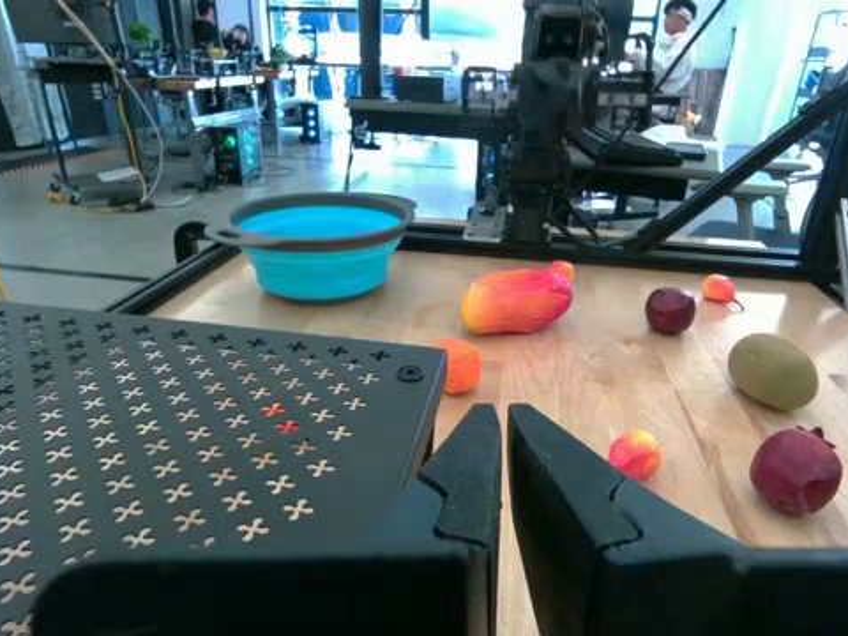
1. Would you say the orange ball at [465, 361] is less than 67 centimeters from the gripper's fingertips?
Yep
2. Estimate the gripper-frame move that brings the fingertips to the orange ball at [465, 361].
Right 0.5 centimeters, down 12.0 centimeters, forward 30.4 centimeters
